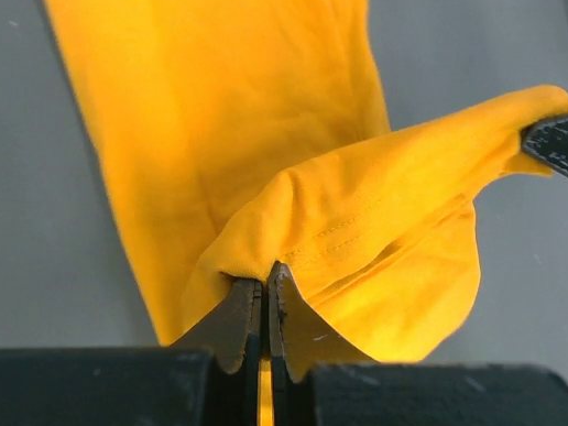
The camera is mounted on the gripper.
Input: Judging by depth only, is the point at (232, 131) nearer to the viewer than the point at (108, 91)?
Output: No
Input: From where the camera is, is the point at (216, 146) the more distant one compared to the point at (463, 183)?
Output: Yes
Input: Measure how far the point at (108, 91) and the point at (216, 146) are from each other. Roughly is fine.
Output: Approx. 0.05 m
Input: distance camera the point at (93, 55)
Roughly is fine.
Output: Approx. 0.18 m
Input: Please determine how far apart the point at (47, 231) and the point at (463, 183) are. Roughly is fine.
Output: Approx. 0.17 m
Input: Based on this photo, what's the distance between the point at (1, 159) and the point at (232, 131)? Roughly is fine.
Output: Approx. 0.10 m
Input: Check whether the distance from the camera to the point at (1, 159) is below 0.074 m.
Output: No
